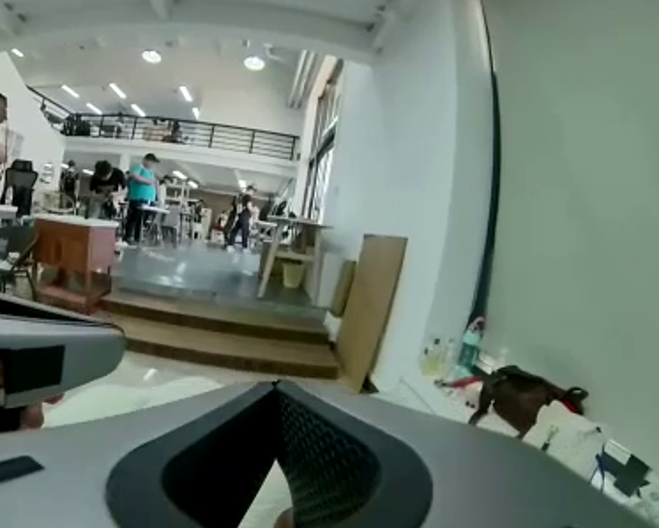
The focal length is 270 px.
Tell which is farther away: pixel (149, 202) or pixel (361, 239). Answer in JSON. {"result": "pixel (149, 202)"}
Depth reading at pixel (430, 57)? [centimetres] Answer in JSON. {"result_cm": 133}
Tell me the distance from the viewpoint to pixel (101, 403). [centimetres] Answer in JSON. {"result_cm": 48}
